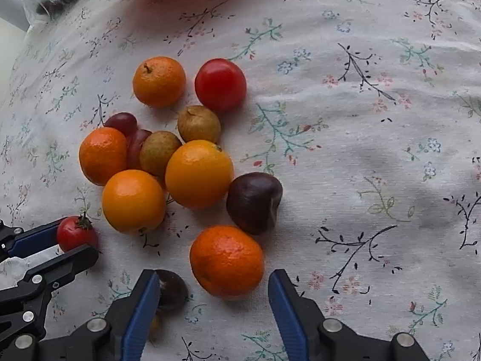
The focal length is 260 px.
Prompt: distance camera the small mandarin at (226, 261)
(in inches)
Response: The camera is 4.6 in from the small mandarin at (226, 261).

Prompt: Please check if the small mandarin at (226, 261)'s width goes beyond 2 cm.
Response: Yes.

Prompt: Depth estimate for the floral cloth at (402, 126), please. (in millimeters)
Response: Depth: 114 mm.

